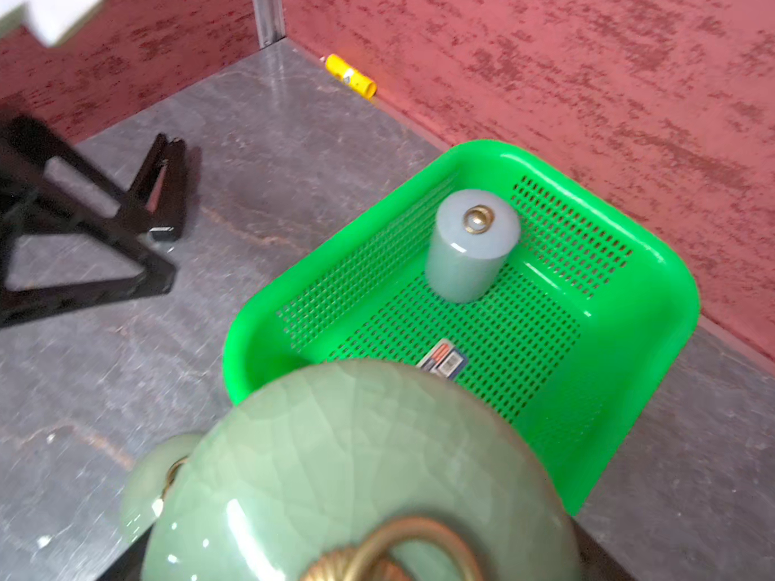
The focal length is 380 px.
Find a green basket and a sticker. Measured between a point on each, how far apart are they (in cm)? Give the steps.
Green basket: pixel (572, 337), depth ≈ 41.4 cm
Sticker: pixel (444, 361), depth ≈ 39.3 cm
Gap across the image ≈ 14.6 cm
Depth gap = 41.4 - 39.3 = 2.1 cm
Distance = √(gap across the image² + depth gap²) = √(14.6² + 2.1²) = 14.8 cm
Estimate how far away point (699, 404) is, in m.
0.39
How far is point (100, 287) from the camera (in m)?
0.17
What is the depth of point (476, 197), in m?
0.38
